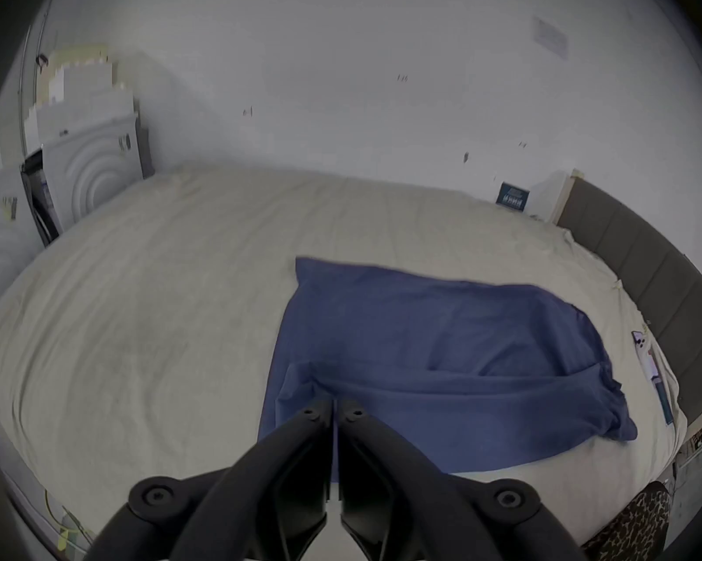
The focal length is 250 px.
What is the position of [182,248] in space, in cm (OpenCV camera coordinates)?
(-34.3, -6.8, 42.8)

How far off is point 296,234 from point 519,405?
509 millimetres

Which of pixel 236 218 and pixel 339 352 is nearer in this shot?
pixel 339 352

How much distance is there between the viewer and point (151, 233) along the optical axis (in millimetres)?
462

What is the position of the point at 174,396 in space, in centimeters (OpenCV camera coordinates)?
(-20.2, 13.4, 21.6)

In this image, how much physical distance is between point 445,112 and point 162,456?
1.28 meters

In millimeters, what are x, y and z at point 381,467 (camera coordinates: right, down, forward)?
(10, 56, 60)

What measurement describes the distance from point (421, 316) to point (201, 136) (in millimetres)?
1259

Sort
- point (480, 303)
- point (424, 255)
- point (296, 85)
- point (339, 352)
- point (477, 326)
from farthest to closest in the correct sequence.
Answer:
point (296, 85) > point (424, 255) > point (480, 303) > point (477, 326) > point (339, 352)

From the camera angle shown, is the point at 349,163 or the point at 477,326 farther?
the point at 349,163

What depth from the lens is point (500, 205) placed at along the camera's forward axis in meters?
1.08

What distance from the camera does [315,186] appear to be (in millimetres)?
792

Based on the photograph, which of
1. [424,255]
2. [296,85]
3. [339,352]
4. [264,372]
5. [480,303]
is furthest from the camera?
[296,85]

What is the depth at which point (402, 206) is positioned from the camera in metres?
0.74

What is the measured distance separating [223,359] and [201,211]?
1.561ft

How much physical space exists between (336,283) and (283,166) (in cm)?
88.2

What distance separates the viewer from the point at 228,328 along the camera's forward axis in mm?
306

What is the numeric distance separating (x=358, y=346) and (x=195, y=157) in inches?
49.91

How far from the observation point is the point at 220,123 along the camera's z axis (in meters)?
0.90

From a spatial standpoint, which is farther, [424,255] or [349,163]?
[349,163]

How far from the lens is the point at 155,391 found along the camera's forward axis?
0.21 meters

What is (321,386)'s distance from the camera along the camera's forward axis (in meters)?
0.27

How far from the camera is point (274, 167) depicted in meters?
1.04
